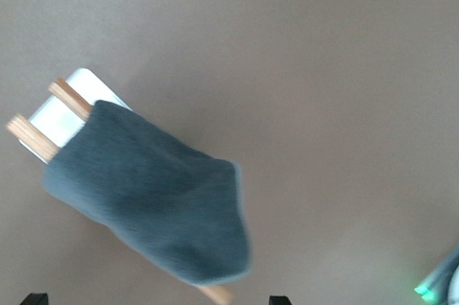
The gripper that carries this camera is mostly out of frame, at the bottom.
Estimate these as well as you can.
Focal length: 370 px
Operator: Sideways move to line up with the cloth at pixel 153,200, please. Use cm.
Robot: 1.5 centimeters to the left.
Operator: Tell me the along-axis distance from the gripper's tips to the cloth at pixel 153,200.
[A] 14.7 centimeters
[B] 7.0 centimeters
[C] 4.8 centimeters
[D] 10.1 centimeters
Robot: [A] 14.7 centimeters
